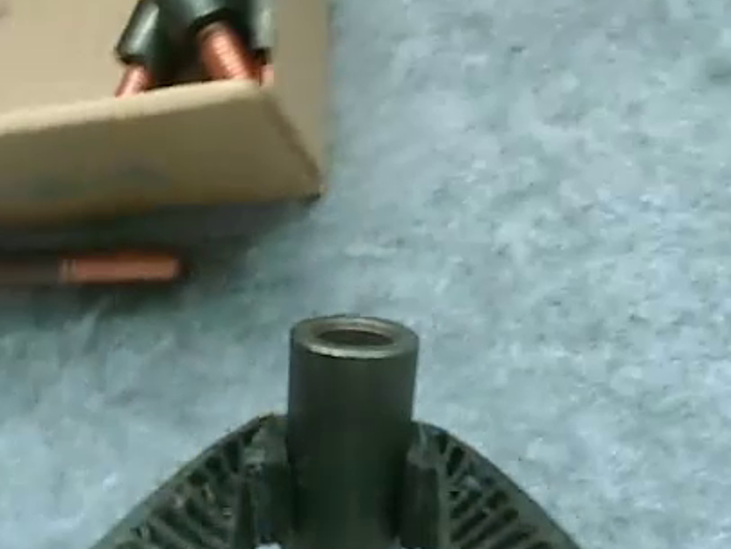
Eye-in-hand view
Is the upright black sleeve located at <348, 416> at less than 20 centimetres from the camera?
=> yes
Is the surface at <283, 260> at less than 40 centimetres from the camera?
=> yes
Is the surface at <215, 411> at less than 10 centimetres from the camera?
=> no
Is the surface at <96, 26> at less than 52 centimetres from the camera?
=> yes
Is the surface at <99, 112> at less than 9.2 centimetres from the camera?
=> no
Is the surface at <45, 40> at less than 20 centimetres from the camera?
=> no
